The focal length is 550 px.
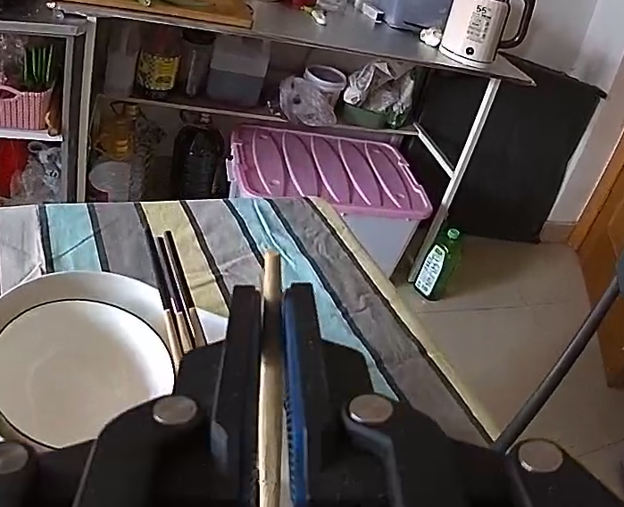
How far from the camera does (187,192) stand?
5.344ft

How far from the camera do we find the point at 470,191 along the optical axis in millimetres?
1896

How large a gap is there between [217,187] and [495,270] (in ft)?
3.377

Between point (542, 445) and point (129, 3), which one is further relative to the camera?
point (129, 3)

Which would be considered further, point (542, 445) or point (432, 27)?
point (432, 27)

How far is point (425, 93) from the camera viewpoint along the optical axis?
5.522 feet

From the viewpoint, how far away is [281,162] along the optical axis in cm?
146.4

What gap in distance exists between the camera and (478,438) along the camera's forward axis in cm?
44.0

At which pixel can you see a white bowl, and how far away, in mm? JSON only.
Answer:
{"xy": [70, 365], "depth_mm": 331}

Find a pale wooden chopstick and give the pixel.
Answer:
[267, 437]

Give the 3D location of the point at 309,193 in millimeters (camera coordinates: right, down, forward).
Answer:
(-7, -152, 1386)

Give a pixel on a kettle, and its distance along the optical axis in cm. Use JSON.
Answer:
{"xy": [486, 14], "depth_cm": 118.7}

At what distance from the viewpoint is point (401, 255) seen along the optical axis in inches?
61.14

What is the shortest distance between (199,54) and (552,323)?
1.423 m

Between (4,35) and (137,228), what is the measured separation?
80.1cm

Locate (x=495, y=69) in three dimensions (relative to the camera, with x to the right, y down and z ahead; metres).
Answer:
(0.476, -0.453, 1.294)

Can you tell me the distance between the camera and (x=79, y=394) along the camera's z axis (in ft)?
1.055

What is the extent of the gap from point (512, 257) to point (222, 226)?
1.676m

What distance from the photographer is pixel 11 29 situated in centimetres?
89.9

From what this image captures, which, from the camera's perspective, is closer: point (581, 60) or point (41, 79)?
point (41, 79)
